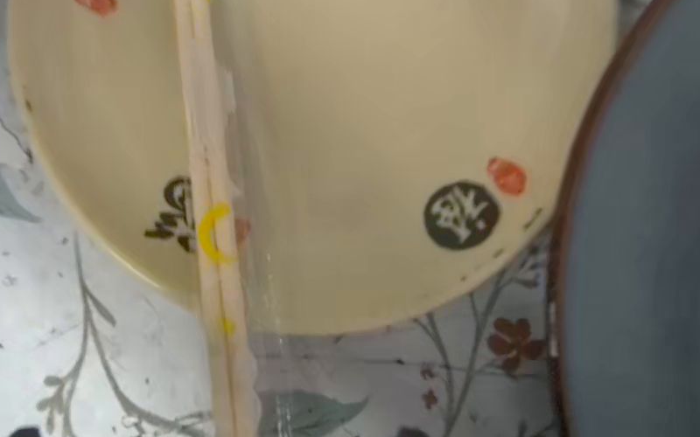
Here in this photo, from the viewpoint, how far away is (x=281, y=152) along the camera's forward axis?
15.7 cm

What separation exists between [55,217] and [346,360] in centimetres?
8.5

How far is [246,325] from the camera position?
141 mm

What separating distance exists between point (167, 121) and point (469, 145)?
7.9cm

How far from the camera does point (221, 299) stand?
137mm

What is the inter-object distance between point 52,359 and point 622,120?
14.9 cm

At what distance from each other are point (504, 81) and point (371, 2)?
40 millimetres

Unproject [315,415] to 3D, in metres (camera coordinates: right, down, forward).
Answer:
(-0.011, 0.046, 0.159)

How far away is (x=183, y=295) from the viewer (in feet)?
0.449

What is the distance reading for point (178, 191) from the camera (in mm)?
150

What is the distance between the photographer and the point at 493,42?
163 millimetres

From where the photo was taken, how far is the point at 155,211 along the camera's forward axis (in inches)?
5.73

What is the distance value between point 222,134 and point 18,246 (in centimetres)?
6.3

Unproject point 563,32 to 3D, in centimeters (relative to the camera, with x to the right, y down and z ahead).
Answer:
(5.2, -4.5, 15.9)

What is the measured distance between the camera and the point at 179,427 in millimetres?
153

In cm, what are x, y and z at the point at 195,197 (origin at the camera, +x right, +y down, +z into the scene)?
(-4.0, -0.5, 14.6)

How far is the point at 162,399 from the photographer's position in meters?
0.152

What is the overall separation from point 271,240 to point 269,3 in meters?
0.061
